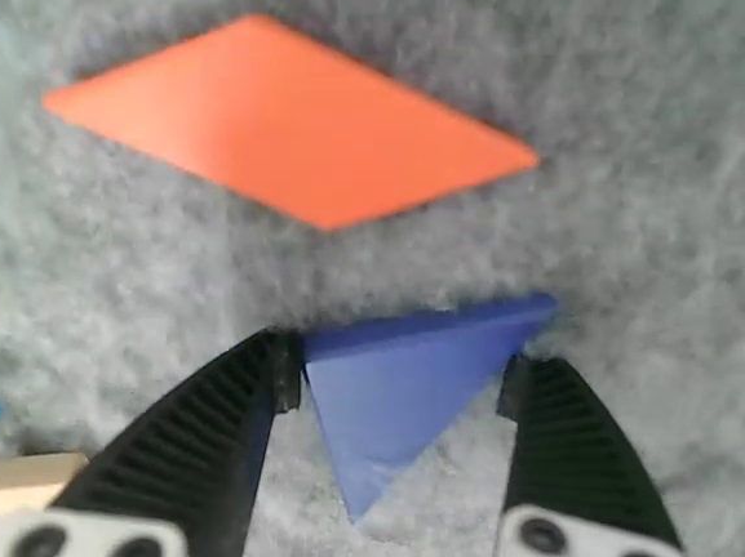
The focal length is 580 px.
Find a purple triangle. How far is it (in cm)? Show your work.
Location: (416, 390)
Edges: (361, 323), (457, 415)
Apparent span = sqrt((457 - 361)**2 + (415 - 323)**2) = 133 px
Physical span ~ 2.7 cm
Distance = focal length * physical span / apparent span = 580 * 2.7 / 133 = 11.8 cm
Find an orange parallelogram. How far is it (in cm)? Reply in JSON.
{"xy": [292, 132], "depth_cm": 9.0}
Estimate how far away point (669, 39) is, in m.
0.089
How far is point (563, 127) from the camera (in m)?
0.096
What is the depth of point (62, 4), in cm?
8.9
